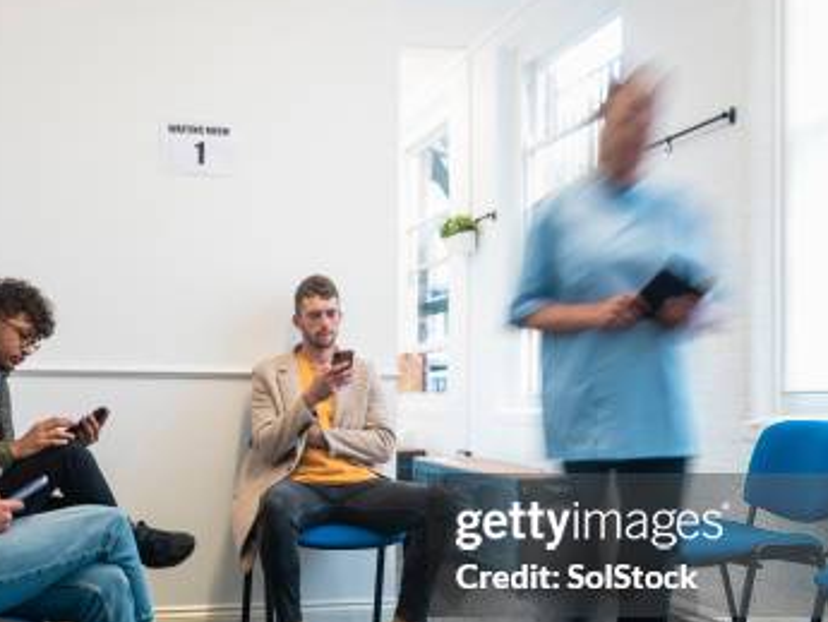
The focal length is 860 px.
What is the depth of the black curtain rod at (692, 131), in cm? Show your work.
Opposite edges: (648, 149), (738, 113)
Physical span ≈ 37.8 cm
Apparent span = √((738 − 648)² + (149 − 113)²) = 97 px
Depth = focal length × physical span / apparent span = 860 × 37.8 / 97 = 335.1 cm
